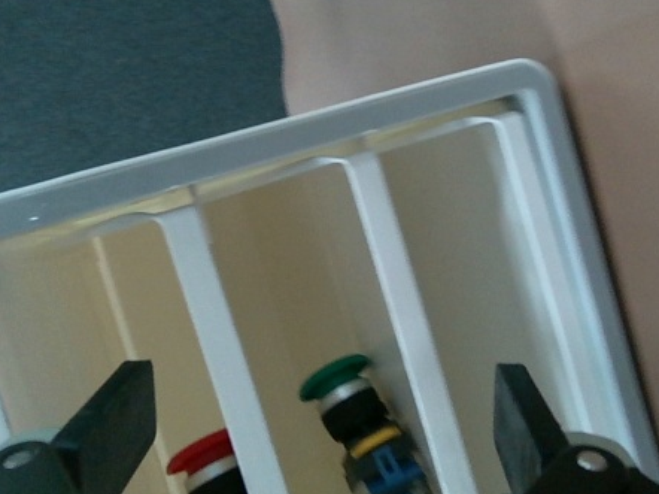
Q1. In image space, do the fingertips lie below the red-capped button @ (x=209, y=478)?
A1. No

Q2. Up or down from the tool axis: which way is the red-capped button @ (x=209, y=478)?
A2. Down

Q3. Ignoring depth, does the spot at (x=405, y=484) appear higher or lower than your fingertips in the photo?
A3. Lower

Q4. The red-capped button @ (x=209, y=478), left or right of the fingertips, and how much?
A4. Left 5.5 cm

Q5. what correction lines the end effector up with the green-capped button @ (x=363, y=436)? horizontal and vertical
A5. Right 1.1 cm / down 6.2 cm

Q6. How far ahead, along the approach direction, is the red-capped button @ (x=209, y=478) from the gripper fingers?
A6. 7.5 cm

